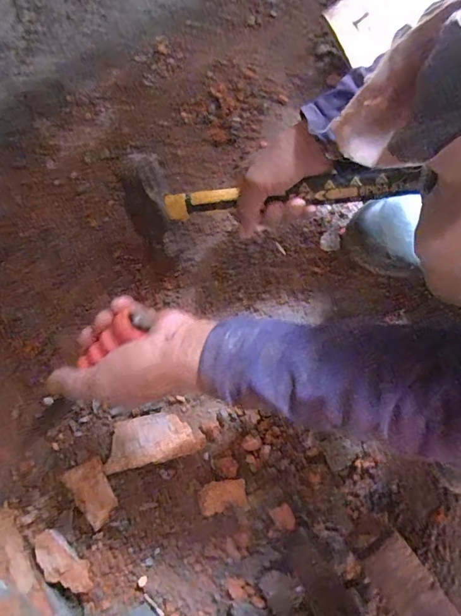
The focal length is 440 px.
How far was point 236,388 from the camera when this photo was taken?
0.315 metres

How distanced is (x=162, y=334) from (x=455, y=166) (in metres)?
0.223

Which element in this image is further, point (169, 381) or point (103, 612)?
point (103, 612)

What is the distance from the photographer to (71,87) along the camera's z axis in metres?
0.574

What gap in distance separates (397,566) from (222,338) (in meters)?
0.280

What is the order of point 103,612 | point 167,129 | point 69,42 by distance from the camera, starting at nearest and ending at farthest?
1. point 103,612
2. point 69,42
3. point 167,129

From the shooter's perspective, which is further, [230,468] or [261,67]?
[261,67]

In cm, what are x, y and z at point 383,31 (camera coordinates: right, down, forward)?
(20.4, -36.9, 59.1)

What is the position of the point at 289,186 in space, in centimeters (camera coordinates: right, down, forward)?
(6.0, -12.4, 45.2)

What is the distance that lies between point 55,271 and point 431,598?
53.6 centimetres

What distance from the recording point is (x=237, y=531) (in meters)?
0.500

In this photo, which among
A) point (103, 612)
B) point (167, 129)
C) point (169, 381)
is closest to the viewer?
point (169, 381)

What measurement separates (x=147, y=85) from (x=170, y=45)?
66 millimetres

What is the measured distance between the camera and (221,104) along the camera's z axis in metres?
0.606

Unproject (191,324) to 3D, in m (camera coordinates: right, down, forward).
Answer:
(-0.031, 0.013, 0.349)

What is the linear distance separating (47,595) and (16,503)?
100 mm

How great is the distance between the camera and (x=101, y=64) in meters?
0.584

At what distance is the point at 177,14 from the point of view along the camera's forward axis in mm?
607

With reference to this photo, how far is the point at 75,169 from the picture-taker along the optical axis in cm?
58.0

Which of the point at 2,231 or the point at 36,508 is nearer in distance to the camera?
the point at 36,508

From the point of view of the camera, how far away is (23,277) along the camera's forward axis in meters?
0.553

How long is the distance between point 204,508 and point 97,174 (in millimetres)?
437

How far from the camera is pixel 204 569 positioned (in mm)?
495
